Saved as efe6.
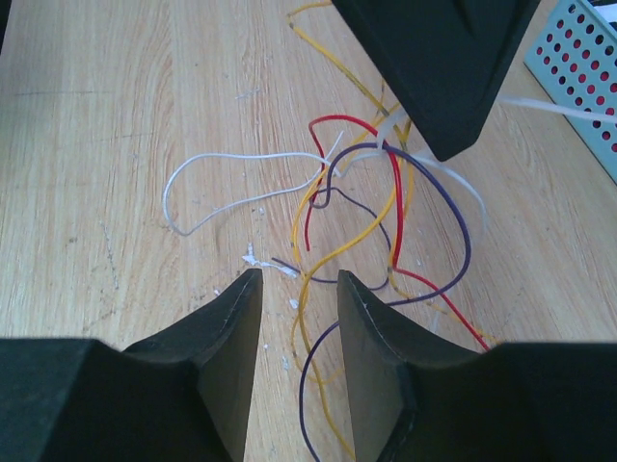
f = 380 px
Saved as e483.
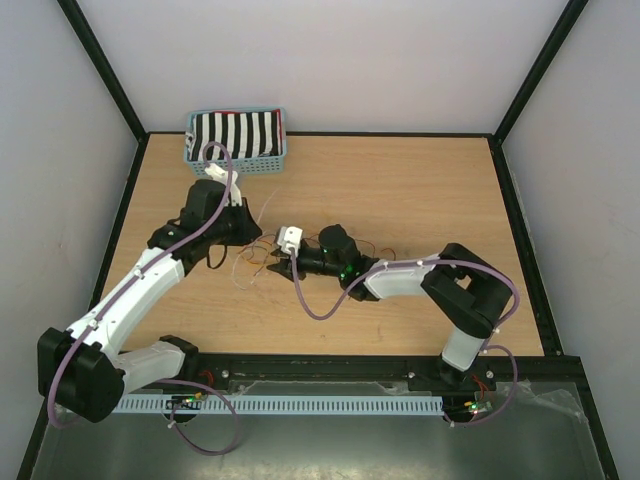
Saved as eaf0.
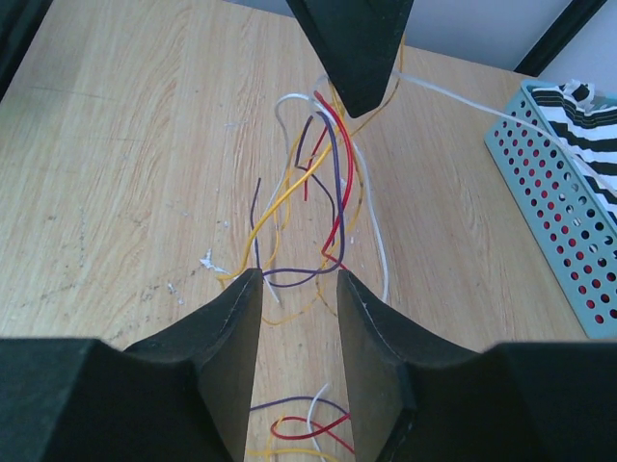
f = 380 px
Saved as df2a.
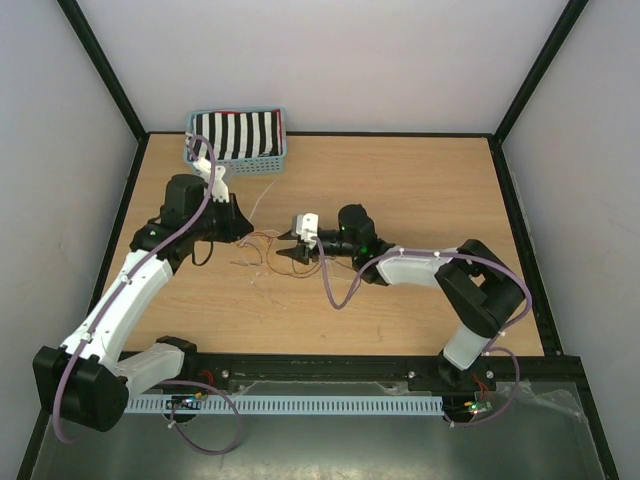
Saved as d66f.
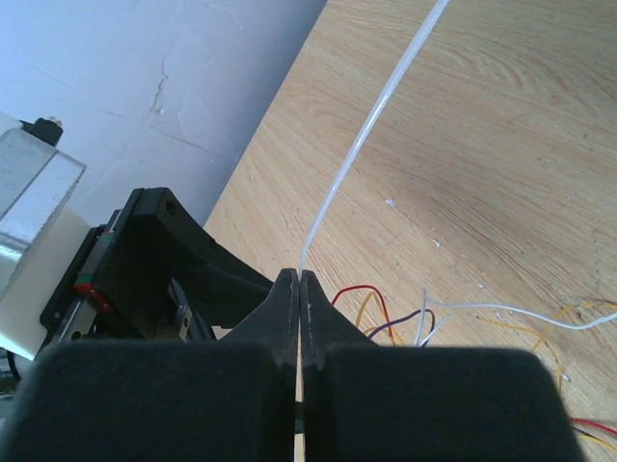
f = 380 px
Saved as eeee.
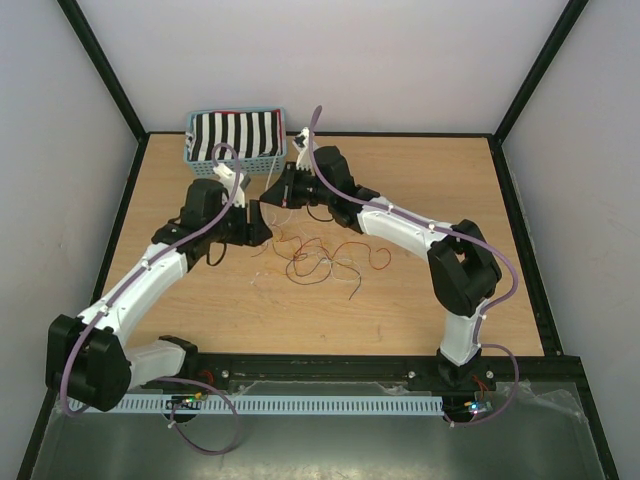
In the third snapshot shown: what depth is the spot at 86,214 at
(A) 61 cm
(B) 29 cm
(B) 29 cm
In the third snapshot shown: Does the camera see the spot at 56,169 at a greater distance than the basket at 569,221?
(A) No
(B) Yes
(A) No
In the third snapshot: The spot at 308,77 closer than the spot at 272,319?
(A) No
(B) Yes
(A) No
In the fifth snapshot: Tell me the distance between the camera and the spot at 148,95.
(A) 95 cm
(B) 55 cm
(B) 55 cm
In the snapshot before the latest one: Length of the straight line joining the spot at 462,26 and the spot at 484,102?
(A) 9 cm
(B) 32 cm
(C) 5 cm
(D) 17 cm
(A) 9 cm
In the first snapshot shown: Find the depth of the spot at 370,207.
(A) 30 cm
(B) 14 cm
(A) 30 cm
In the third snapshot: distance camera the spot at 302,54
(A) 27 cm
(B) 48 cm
(B) 48 cm
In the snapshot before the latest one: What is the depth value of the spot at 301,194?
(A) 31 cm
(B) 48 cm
(B) 48 cm
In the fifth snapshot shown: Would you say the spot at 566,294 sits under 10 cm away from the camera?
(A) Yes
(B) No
(B) No
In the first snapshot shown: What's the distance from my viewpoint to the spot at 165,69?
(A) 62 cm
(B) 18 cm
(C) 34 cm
(C) 34 cm
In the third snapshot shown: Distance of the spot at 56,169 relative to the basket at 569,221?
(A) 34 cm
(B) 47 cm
(B) 47 cm
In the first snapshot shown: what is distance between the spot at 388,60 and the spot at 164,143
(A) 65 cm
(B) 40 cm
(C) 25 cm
(C) 25 cm
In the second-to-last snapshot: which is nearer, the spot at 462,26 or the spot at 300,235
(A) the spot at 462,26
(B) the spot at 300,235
(A) the spot at 462,26
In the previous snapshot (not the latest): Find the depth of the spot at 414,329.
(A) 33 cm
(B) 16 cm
(A) 33 cm
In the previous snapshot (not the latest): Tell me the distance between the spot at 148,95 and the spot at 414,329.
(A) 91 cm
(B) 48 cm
(B) 48 cm
